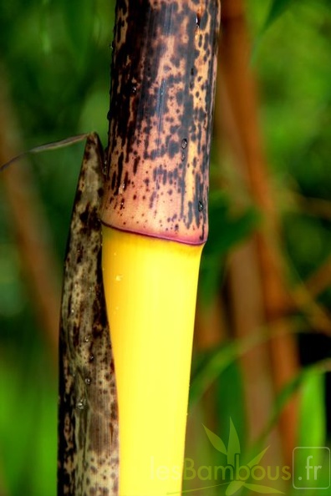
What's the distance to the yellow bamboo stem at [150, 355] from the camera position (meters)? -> 0.465 m
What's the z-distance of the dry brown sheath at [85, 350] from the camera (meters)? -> 0.466 m
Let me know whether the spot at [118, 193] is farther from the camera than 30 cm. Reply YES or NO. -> YES
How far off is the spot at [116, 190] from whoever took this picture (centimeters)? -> 46.4 cm
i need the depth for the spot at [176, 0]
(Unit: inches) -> 17.8 in
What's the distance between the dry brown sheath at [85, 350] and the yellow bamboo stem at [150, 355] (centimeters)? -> 2.8 cm
